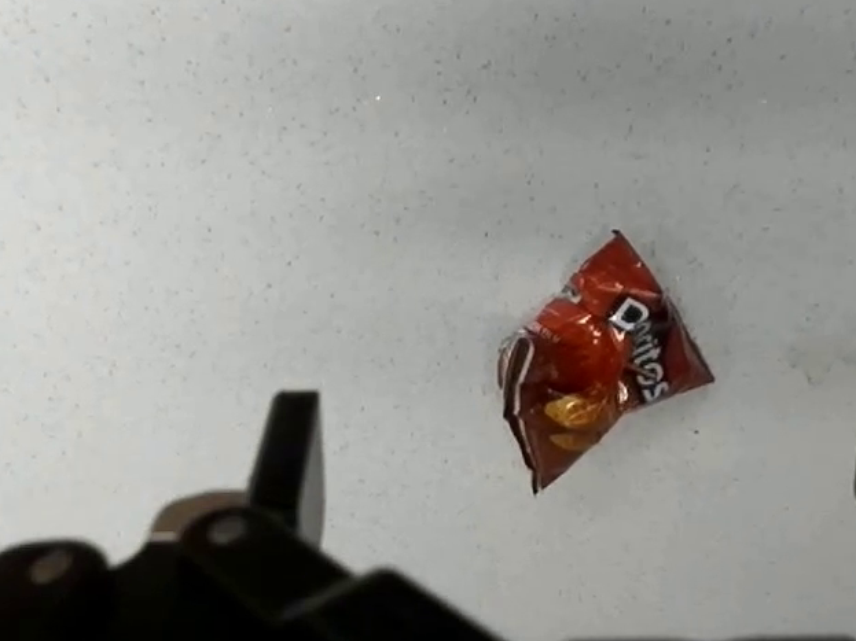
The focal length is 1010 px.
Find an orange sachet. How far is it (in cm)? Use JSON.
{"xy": [606, 358], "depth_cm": 58.2}
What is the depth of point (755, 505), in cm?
67.3
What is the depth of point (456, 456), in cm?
66.4
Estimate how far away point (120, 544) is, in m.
0.71
